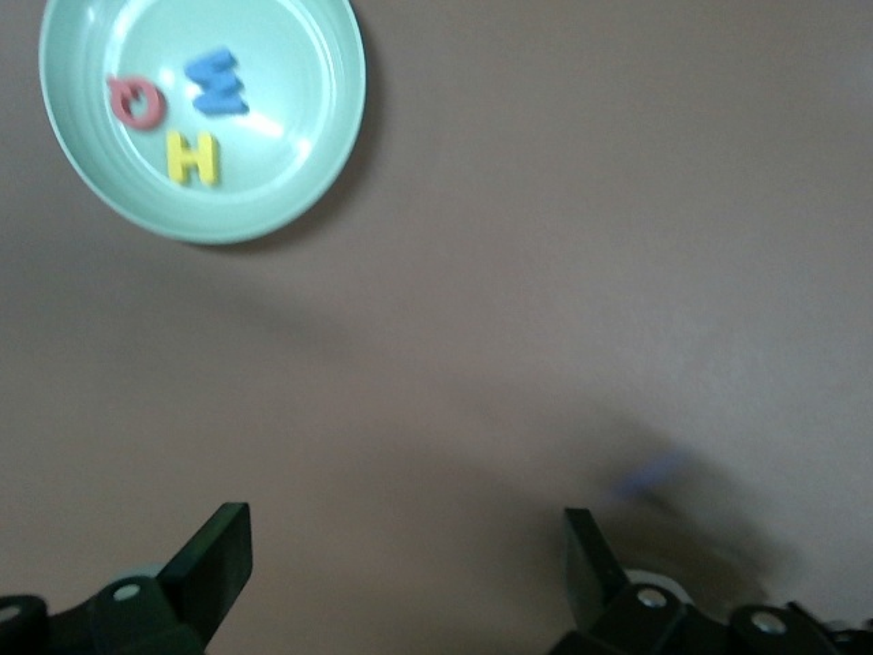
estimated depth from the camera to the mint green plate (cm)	33.7
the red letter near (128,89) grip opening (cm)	3.5
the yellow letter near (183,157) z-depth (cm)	34.0
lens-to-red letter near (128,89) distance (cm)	33.6
